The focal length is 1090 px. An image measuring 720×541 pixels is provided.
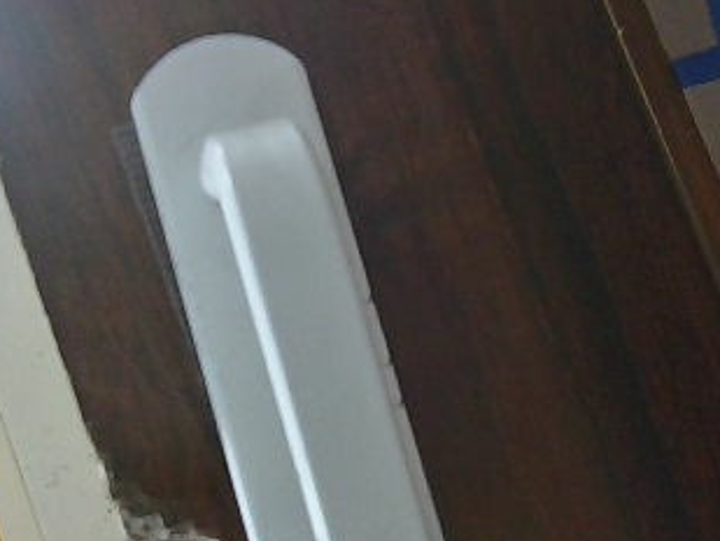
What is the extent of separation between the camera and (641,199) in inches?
13.74

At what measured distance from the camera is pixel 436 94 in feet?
0.715

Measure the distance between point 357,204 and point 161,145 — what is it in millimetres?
61

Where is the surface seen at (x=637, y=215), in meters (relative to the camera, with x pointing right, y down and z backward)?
(0.087, -0.017, -0.348)

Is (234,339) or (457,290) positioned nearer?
(234,339)

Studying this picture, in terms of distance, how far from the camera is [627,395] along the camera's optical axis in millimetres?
336

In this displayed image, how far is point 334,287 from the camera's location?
15.0 cm

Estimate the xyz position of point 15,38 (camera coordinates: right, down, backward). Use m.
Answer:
(-0.066, -0.044, -0.209)

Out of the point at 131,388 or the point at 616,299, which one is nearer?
the point at 131,388

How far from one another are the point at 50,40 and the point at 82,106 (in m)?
0.014

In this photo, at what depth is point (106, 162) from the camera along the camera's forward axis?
0.684 ft

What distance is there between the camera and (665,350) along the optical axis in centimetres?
34.1

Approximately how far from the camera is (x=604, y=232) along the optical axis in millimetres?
345

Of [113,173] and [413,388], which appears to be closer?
[113,173]

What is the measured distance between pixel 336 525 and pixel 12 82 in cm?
11.4

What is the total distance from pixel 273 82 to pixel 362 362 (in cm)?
4.5

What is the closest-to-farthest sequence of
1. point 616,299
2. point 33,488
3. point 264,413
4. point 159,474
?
point 264,413 → point 159,474 → point 33,488 → point 616,299

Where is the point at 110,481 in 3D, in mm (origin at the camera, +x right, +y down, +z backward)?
(-48, 41, -207)

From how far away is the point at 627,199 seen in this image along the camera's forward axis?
34.8 centimetres

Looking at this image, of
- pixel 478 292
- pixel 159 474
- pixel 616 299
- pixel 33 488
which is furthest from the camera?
pixel 616 299

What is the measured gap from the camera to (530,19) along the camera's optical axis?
354mm

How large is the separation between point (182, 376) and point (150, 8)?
71 millimetres
